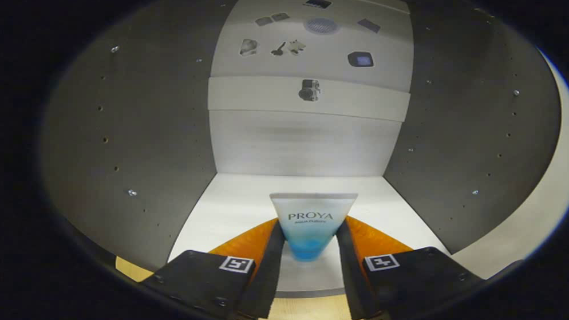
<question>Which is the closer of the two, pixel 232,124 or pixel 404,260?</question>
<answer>pixel 404,260</answer>
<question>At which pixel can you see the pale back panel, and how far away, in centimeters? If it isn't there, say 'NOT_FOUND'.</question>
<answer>306,142, 37.7 cm</answer>
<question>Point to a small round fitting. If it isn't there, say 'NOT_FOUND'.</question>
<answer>308,93</answer>
